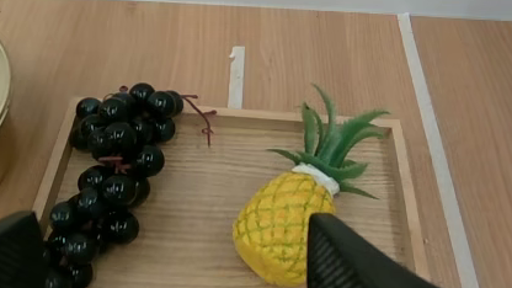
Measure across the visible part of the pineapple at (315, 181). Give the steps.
True size ≈ 12.3 cm
Edge pixels: (252, 268), (366, 112)
Size in pixels = √((366 - 252)² + (268 - 112)²) = 193 px
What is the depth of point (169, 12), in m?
0.482
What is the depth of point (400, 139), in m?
0.361
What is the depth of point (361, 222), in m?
0.336
